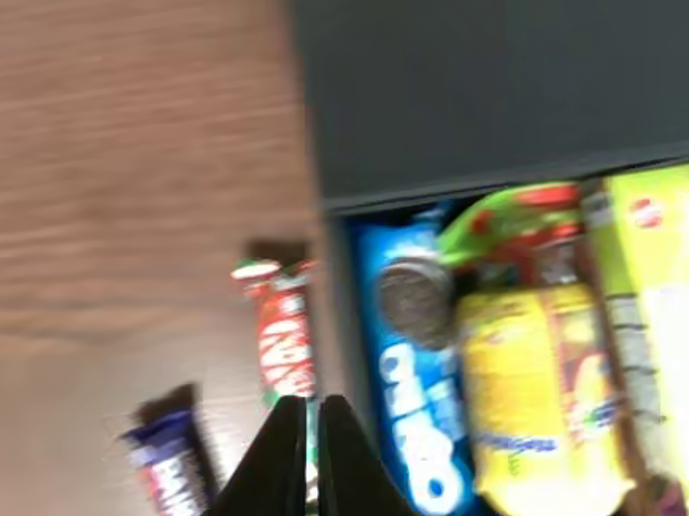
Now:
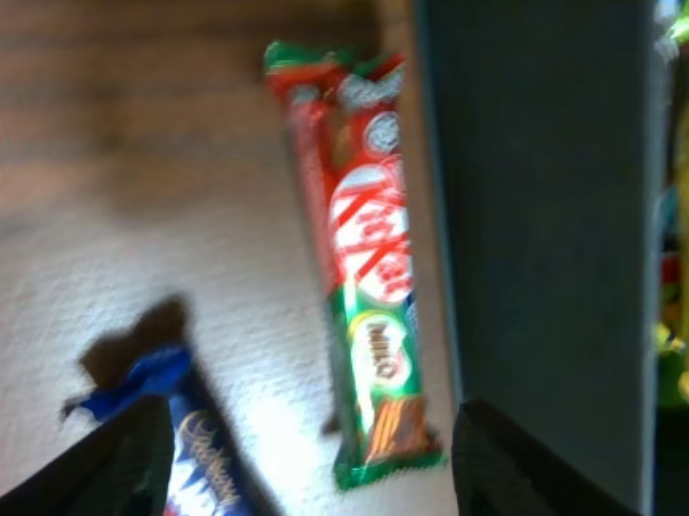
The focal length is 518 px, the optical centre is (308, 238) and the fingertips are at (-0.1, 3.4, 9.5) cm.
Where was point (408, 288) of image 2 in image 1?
[311, 390]
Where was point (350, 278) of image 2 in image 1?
[272, 383]
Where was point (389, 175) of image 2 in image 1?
[298, 326]
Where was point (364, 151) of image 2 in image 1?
[282, 313]
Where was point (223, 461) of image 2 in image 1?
[202, 483]
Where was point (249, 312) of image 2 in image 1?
[228, 399]
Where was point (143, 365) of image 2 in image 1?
[164, 420]
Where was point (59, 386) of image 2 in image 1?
[119, 427]
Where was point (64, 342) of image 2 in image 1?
[126, 402]
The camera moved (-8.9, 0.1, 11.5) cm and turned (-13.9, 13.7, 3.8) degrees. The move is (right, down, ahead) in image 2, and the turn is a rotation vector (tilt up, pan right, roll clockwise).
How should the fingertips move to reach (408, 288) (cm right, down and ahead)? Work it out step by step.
Same point in image 1: (311, 390)
Lens distortion: small
Corrected for the turn = (311, 390) rotated by (13.9, -13.7, -3.8) degrees = (193, 265)
Disparity in x = 193 − 408 = -215 px
Pixels from centre = 193 − 308 = -115 px
Depth = (focal length × move right − pixels from centre × move ahead) / disparity = (518 × (-8.9) − (-115) × 11.5) / (-215) = (-4610.2 − (-1322.5)) / (-215) = -3287.7 / (-215) = 15.3 cm
Right of the camera = (x − centre x) × depth / focal length = (408 − 308) × 15.3 / 518 = 3.0 cm
Down from the camera = (y − centre y) × depth / focal length = (288 − 238) × 15.3 / 518 = 1.5 cm
From the fingertips = (right, down, depth) − fingertips = (3.0, 1.5, 15.3) − (-0.1, 3.4, 9.5) = (3.1, -1.9, 5.8) cm
Would closing now pinch that exact spot? no
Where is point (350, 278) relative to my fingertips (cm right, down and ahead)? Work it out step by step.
Same point in image 1: (272, 383)
Lens distortion: small
Corrected for the turn = (272, 383) rotated by (13.9, -13.7, -3.8) degrees = (152, 263)
Disparity in x = 152 − 350 = -198 px
Pixels from centre = 152 − 308 = -156 px
Depth = (focal length × move right − pixels from centre × move ahead) / disparity = (518 × (-8.9) − (-156) × 11.5) / (-198) = (-4610.2 − (-1794)) / (-198) = -2816.2 / (-198) = 14.2 cm
Right of the camera = (x − centre x) × depth / focal length = (350 − 308) × 14.2 / 518 = 1.2 cm
Down from the camera = (y − centre y) × depth / focal length = (278 − 238) × 14.2 / 518 = 1.1 cm
From the fingertips = (right, down, depth) − fingertips = (1.2, 1.1, 14.2) − (-0.1, 3.4, 9.5) = (1.3, -2.3, 4.7) cm
Would closing now pinch that exact spot? no
